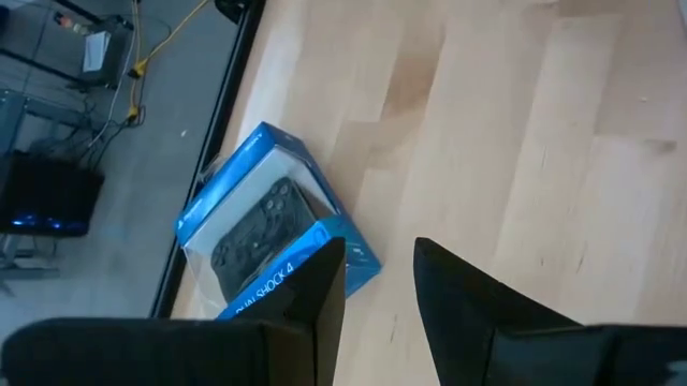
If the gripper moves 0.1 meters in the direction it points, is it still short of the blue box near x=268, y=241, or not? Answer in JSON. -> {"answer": true}
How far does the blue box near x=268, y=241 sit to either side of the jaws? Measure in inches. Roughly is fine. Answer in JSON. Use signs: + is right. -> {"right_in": -3}
